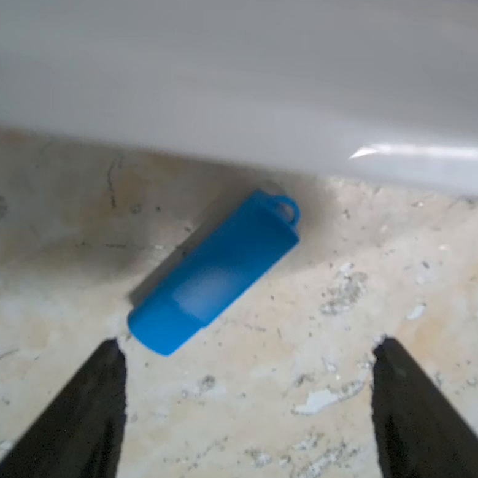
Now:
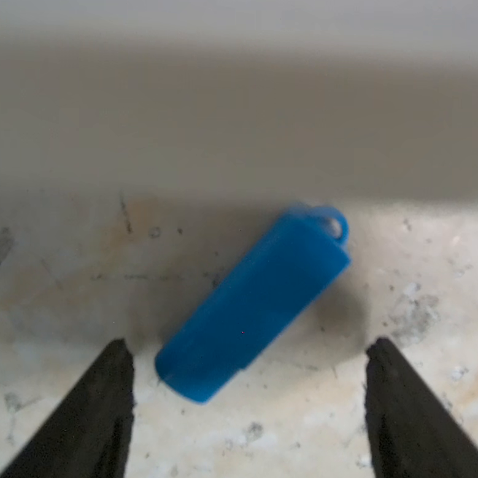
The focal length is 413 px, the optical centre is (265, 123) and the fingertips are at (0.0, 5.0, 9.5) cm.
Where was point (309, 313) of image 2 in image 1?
[261, 283]
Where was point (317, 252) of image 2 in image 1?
[273, 232]
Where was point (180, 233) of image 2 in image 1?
[158, 210]
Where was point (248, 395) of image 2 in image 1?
[205, 351]
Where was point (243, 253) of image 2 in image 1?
[211, 230]
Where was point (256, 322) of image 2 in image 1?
[218, 290]
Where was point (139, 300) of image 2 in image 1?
[117, 266]
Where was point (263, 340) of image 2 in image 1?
[222, 305]
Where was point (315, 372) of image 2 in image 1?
[263, 333]
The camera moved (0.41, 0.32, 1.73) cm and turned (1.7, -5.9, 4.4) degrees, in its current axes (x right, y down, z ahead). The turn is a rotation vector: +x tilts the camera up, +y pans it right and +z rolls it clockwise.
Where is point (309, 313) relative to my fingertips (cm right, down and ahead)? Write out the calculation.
Same point in image 1: (261, 283)
Lens distortion: small
Corrected for the turn = (261, 283) rotated by (-1.7, 5.9, -4.4) degrees = (317, 296)
Parallax in y = 296 − 313 = -17 px
Pixels from centre = 296 − 123 = 173 px
Depth = (focal length × move down − pixels from centre × move ahead) ÷ parallax = (413 × 0.32 − 173 × 1.73) ÷ (-17) = (132.16 − 299.29) ÷ (-17) = -167.13 ÷ (-17) = 9.8 cm
Right of the camera ≈ 1.1 cm
Down from the camera ≈ 4.2 cm
From the fingertips = (right, down, depth) − fingertips = (1.1, 4.2, 9.8) − (0.0, 5.0, 9.5) = (1.1, -0.8, 0.3) cm
Between the fingers? maybe
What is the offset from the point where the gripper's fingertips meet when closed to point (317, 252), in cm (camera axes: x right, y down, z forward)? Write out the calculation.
Same point in image 1: (273, 232)
Lens distortion: small
Corrected for the turn = (273, 232) rotated by (-1.7, 5.9, -4.4) degrees = (325, 244)
Parallax in x = 325 − 317 = 8 px, too small to triangulate
Depth by eye ≈ 8.7 cm
Right of the camera = (x − centre x) × depth ÷ focal length = (317 − 265) × 8.7 ÷ 413 = 1.1 cm
Down from the camera = (y − centre y) × depth ÷ focal length = (252 − 123) × 8.7 ÷ 413 = 2.7 cm
From the fingertips = (right, down, depth) − fingertips = (1.1, 2.7, 8.7) − (0.0, 5.0, 9.5) = (1.1, -2.3, -0.8) cm
Between the fingers? no
